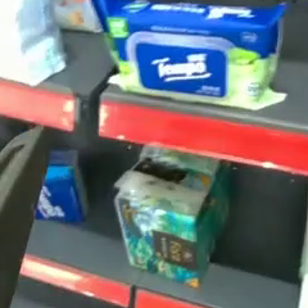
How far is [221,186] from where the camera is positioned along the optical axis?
0.70 metres

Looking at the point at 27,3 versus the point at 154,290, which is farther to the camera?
the point at 154,290

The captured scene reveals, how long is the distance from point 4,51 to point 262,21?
0.27 metres

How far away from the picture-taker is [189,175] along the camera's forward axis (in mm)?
641

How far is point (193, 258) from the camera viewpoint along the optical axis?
653mm

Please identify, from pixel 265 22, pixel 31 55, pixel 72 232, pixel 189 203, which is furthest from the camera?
pixel 72 232

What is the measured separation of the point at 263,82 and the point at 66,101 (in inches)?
8.43

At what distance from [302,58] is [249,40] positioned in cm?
16.4

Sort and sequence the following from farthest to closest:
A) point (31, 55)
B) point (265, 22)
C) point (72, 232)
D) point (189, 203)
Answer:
point (72, 232) → point (189, 203) → point (31, 55) → point (265, 22)

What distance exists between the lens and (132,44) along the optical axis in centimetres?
42.6

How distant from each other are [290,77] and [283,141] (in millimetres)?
109

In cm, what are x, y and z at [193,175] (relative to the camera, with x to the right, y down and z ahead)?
(6.0, 3.2, 64.1)

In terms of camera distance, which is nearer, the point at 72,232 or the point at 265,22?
the point at 265,22

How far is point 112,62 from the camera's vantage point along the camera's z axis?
521mm

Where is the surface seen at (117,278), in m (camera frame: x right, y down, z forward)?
(-0.061, 0.212, 0.719)

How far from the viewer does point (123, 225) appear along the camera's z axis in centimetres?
67.0

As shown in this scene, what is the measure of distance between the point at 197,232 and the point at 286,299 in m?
0.21

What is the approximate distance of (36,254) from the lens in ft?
2.52

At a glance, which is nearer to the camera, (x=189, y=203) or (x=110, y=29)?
(x=110, y=29)

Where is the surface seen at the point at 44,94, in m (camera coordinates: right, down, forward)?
(-0.122, -0.066, 0.484)

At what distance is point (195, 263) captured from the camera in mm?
658

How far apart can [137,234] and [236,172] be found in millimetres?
281

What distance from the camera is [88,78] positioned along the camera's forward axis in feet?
1.62
